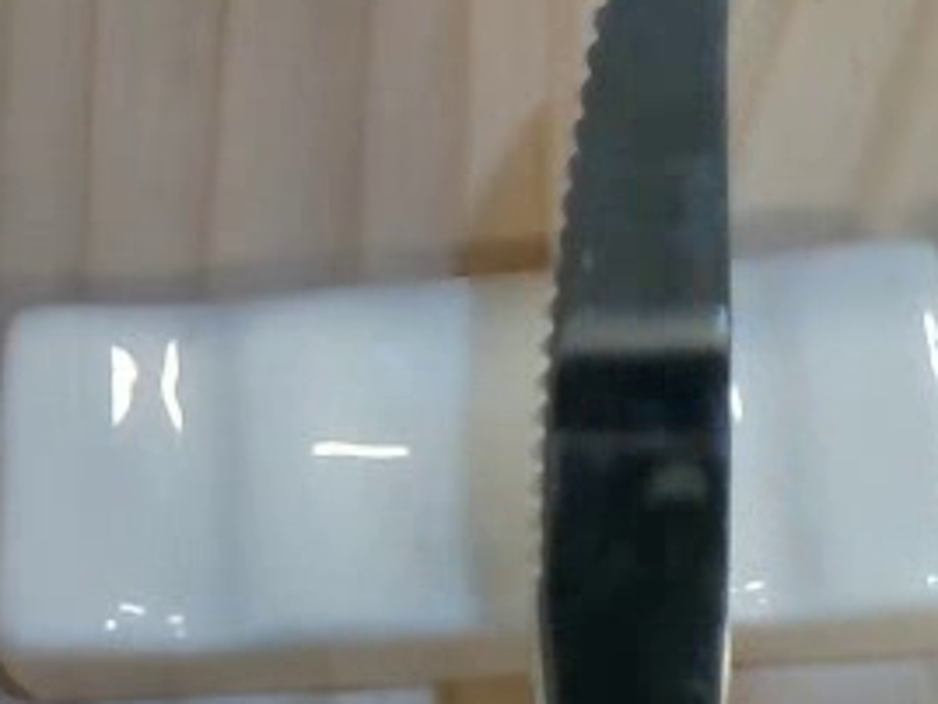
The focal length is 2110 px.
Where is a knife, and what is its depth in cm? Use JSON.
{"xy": [638, 327], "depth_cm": 15.5}
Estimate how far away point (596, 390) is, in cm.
15.7
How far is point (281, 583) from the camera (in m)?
0.23
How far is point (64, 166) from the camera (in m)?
0.26
